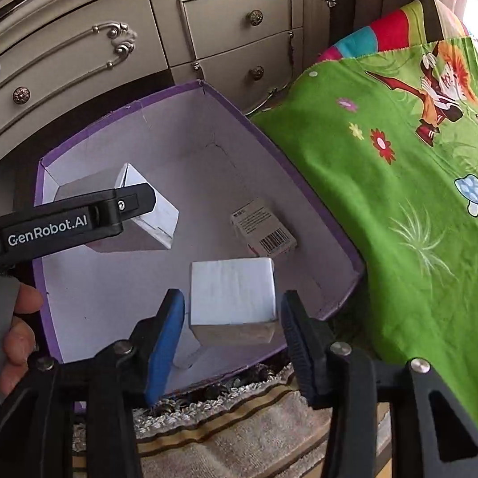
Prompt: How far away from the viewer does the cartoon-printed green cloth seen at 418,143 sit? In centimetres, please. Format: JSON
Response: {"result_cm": 23.2}

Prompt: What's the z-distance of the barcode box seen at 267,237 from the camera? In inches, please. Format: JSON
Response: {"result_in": 10.9}

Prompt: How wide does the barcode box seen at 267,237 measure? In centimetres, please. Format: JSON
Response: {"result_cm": 4.3}

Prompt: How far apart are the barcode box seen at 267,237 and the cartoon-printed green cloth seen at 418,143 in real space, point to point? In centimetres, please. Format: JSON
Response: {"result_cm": 19.3}

